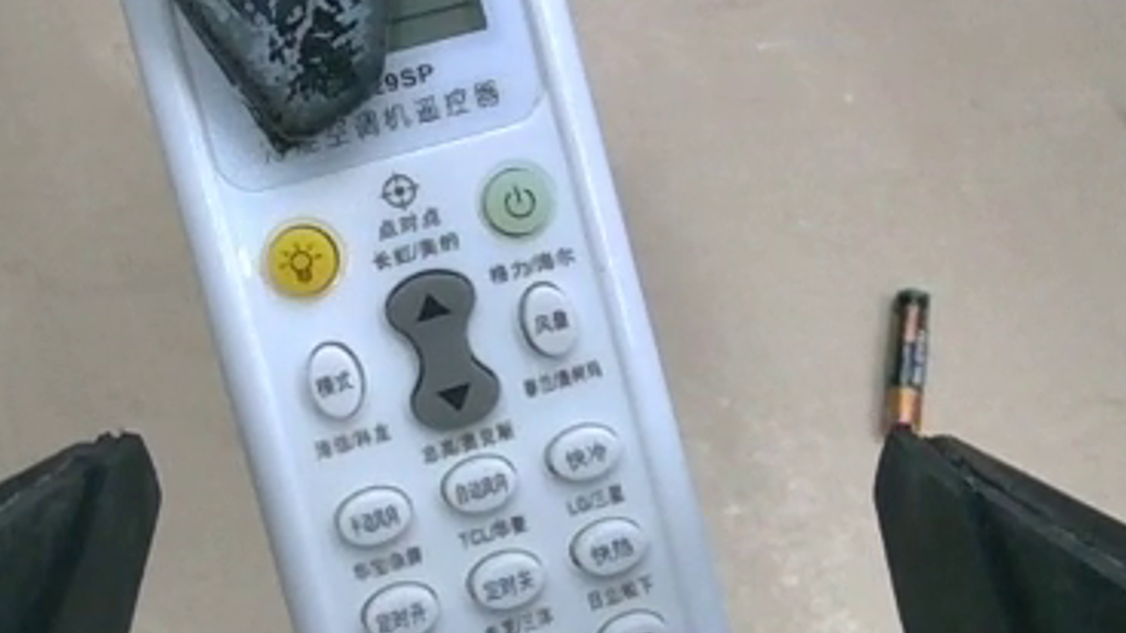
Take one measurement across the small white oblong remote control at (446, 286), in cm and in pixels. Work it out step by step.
Actual span ≈ 4.8 cm
Edges: (218, 348), (626, 238)
Span in pixels = √((626 - 218)² + (348 - 238)²) = 423 px
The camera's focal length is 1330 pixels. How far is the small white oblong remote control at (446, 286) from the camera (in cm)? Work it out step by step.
Depth = focal length × actual span / span in pixels = 1330 × 4.8 / 423 = 15.1 cm
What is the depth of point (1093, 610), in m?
0.093
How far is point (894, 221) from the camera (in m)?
0.398
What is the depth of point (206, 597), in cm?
32.2
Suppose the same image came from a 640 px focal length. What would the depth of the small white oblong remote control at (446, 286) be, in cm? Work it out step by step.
Depth = focal length × actual span / span in pixels = 640 × 4.8 / 423 = 7.3 cm
